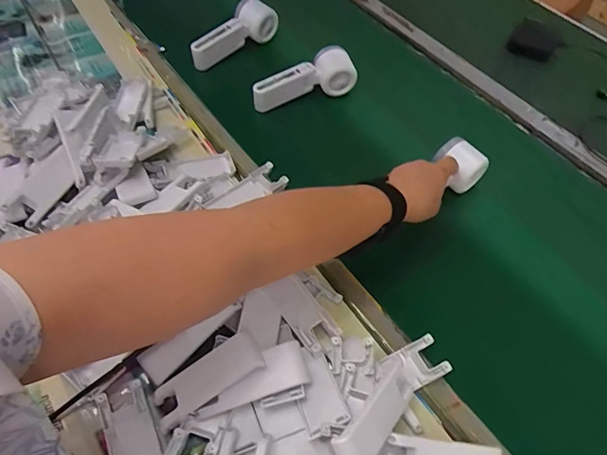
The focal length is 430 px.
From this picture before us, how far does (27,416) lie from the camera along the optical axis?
18.8cm

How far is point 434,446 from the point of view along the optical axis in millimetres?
355

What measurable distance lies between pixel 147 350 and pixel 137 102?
0.347m

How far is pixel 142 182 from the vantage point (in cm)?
49.8

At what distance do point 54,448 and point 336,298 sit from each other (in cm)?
29.1

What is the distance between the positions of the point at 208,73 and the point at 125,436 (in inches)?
22.53

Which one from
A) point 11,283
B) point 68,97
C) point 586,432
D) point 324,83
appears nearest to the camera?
point 11,283

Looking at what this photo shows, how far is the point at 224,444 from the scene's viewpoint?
0.348 meters

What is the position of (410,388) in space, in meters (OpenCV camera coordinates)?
(0.097, 0.146, 0.385)

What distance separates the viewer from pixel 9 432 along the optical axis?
18.3cm

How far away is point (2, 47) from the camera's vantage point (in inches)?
26.81

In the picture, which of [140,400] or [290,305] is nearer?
[140,400]

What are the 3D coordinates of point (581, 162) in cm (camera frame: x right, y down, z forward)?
(40.8, -9.6, 62.8)

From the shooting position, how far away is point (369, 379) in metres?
0.387

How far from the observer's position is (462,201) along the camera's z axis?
1.825ft

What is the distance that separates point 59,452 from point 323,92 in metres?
0.594

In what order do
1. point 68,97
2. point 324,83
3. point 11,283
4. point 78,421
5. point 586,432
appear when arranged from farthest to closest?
point 324,83, point 68,97, point 586,432, point 78,421, point 11,283

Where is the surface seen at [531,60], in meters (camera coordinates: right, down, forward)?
(0.412, -0.302, 0.771)

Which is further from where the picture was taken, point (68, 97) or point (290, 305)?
point (68, 97)

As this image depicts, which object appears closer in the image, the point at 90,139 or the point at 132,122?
the point at 90,139

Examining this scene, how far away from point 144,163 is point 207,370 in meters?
0.273

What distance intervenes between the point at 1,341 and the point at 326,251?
235mm

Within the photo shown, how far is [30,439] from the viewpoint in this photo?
0.192m
